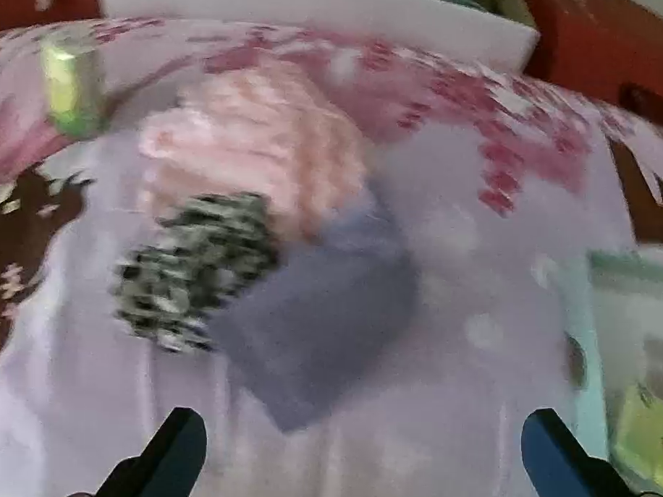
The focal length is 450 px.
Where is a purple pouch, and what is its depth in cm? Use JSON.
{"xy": [323, 325], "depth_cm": 15.9}
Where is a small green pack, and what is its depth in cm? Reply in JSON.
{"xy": [74, 94], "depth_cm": 20.2}
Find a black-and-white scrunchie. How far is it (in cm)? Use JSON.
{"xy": [197, 271], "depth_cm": 14.9}
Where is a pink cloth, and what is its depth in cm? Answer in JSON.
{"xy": [255, 145], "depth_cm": 20.6}
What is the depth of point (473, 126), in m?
0.285
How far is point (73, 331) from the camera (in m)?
0.172
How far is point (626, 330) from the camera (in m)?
0.223
